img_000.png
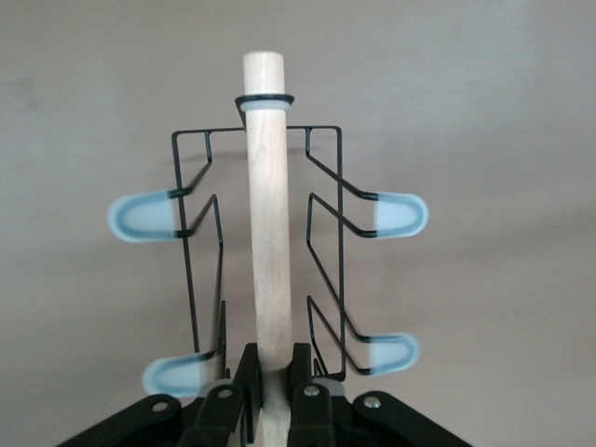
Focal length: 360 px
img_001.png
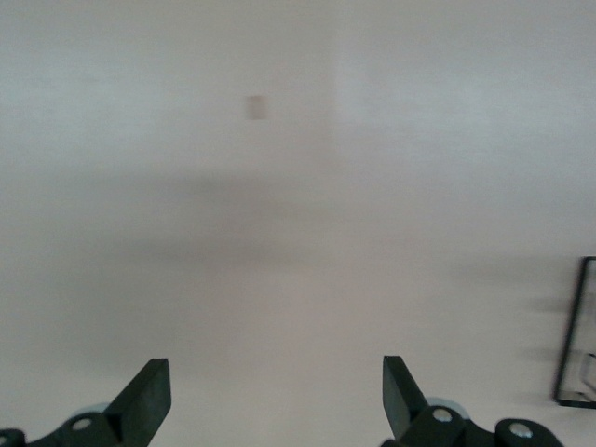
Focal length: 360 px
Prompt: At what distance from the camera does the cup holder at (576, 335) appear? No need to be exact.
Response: 0.51 m

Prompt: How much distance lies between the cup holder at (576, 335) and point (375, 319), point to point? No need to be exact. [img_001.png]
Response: 0.28 m

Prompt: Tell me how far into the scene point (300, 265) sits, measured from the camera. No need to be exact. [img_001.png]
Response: 0.51 m

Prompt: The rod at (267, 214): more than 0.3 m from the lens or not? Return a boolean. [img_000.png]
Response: False

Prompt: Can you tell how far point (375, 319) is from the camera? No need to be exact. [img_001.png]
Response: 0.52 m

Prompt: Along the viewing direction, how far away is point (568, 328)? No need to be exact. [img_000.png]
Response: 0.42 m

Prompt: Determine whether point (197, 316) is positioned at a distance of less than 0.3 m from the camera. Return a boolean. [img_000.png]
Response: False

